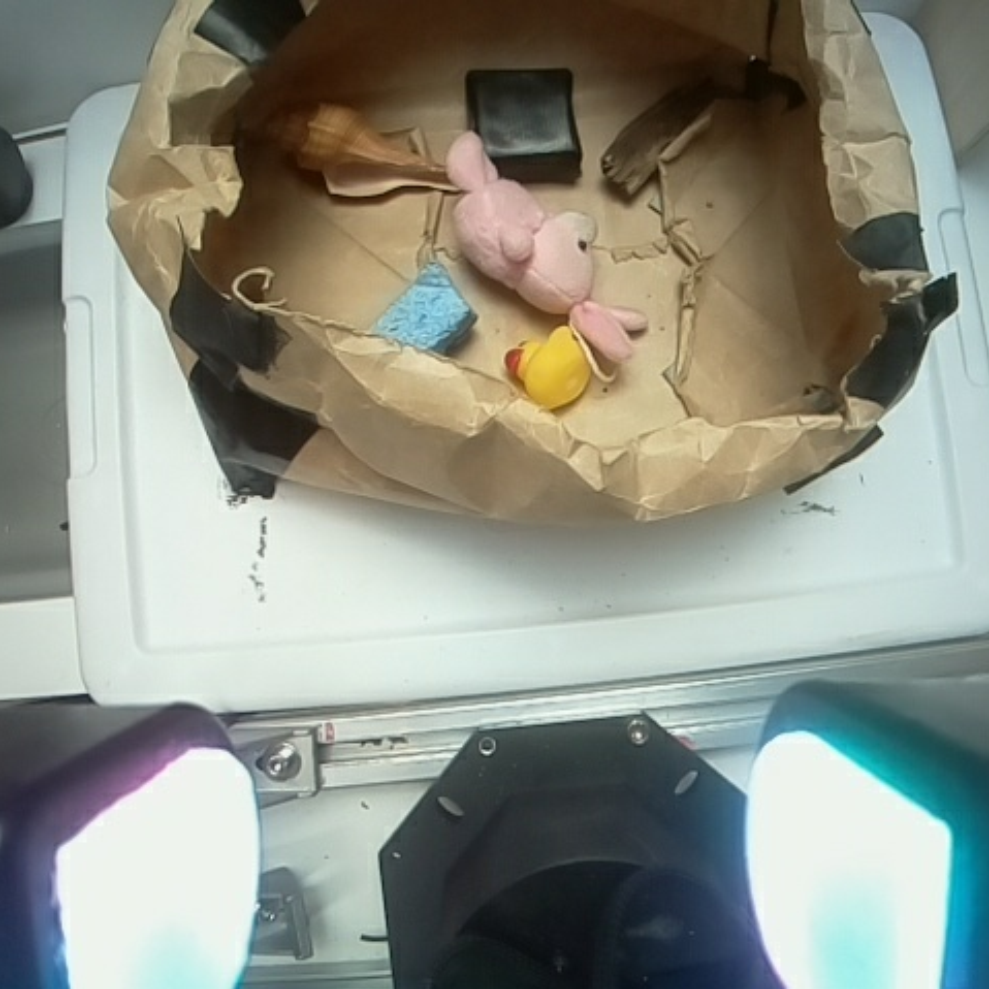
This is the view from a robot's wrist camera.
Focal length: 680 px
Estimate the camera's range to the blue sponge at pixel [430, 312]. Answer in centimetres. I'd estimate 27.7 centimetres.
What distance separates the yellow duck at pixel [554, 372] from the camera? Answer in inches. It's roughly 11.1 inches from the lens.
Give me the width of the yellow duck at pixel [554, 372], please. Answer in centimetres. I'd put it at 2.8 centimetres.
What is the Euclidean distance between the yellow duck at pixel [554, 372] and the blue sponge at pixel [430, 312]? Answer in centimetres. Just about 5.6 centimetres.
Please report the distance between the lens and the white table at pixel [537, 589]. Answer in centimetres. Somewhere near 29.0 centimetres.
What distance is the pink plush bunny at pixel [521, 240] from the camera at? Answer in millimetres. 268 millimetres or so.
